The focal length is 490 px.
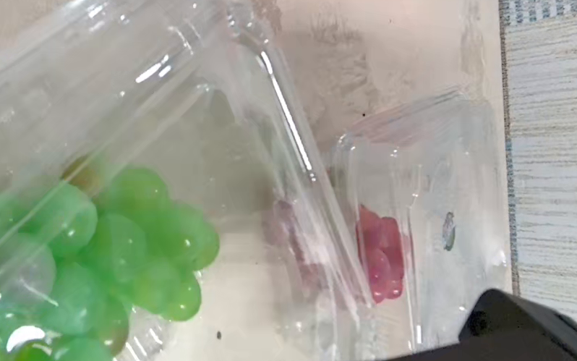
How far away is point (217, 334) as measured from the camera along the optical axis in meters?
0.235

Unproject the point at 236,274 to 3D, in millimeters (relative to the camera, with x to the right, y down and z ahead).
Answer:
(-28, 44, 248)

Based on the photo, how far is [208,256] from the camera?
0.559ft

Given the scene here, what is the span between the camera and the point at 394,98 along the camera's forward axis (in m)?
0.407

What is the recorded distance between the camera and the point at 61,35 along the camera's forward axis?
16.4cm

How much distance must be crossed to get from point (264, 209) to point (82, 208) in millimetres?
150

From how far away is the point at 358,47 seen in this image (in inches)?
14.21

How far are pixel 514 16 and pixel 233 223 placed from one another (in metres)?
0.616

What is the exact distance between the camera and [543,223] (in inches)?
29.14

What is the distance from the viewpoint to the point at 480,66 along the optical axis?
23.22 inches

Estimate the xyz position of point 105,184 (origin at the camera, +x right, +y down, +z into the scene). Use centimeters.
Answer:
(-5.5, 0.1, 13.7)

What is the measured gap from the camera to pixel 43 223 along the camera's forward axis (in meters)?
0.114

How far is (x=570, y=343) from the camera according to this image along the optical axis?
5.71 inches

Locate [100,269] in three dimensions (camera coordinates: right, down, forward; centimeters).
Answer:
(-5.1, 2.3, 12.5)

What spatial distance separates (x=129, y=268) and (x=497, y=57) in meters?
0.612

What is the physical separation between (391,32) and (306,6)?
0.119 metres
